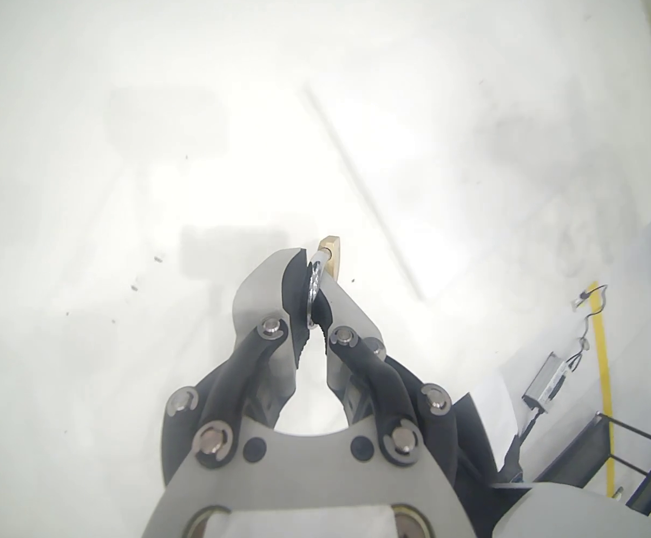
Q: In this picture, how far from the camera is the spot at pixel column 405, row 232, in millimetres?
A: roughly 220 mm
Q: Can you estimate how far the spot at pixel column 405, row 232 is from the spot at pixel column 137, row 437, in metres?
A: roughly 0.259 m
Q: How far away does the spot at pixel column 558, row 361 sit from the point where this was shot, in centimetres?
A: roughly 127.9 cm
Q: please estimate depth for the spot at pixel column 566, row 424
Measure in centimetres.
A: roughly 141.2 cm
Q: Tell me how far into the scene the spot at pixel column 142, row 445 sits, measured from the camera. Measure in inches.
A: roughly 6.9 in
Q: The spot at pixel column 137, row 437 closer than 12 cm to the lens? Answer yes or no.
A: no
